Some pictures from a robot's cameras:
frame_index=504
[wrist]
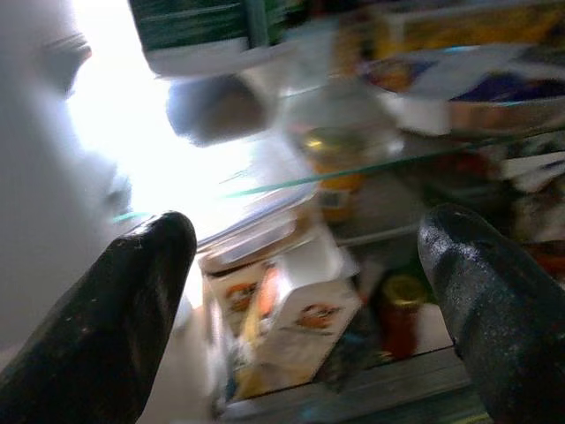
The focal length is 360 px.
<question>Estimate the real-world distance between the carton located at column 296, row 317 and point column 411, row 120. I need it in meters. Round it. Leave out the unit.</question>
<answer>0.19</answer>
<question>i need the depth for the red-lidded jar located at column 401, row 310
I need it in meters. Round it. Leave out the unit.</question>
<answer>0.36</answer>
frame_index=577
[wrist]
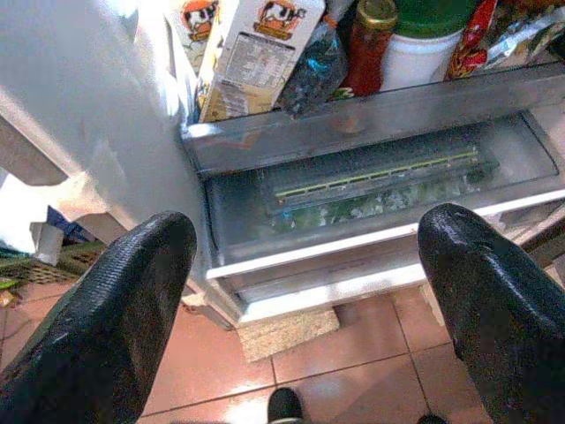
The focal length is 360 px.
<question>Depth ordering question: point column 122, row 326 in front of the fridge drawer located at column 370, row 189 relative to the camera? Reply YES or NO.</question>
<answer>YES</answer>
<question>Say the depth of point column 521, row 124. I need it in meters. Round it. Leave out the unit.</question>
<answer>0.49</answer>
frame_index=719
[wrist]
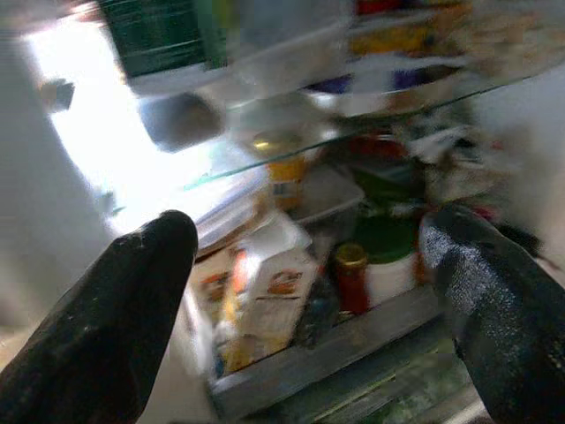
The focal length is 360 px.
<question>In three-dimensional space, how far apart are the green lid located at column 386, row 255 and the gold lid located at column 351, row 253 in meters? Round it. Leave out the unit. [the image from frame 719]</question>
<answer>0.05</answer>
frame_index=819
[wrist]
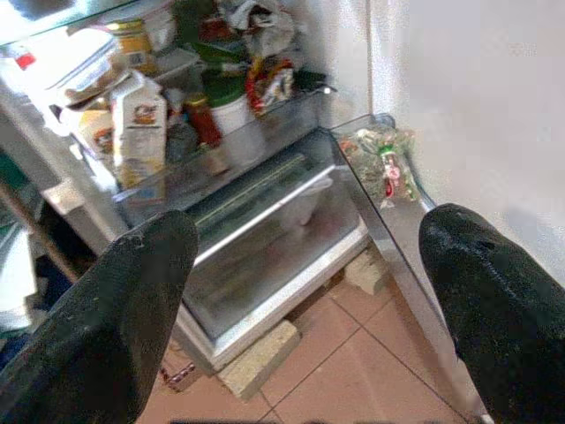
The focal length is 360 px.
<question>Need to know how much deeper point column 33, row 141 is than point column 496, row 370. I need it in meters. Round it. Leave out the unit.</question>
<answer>0.31</answer>
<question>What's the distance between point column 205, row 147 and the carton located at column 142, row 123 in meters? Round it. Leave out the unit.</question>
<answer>0.12</answer>
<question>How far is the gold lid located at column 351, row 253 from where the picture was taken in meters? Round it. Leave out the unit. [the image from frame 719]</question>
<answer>0.44</answer>
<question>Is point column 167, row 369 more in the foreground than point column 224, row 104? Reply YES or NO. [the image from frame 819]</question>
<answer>NO</answer>
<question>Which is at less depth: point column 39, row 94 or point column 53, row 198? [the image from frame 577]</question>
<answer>point column 39, row 94</answer>
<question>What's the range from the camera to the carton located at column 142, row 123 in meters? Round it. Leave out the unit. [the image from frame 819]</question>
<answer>0.57</answer>
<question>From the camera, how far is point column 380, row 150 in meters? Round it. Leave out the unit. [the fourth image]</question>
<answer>0.60</answer>
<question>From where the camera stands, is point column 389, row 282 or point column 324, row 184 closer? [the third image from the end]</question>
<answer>point column 324, row 184</answer>
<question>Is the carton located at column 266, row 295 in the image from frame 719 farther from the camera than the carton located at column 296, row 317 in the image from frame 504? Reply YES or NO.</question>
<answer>YES</answer>
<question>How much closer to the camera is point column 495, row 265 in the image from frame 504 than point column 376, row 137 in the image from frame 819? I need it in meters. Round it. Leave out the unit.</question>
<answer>0.52</answer>
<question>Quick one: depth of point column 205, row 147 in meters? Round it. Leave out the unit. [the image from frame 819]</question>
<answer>0.66</answer>
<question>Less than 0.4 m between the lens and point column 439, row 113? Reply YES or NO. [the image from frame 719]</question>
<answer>NO</answer>
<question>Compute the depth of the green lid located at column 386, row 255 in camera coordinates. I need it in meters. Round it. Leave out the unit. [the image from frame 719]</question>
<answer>0.45</answer>
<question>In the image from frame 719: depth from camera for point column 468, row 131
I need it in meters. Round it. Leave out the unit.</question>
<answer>0.45</answer>
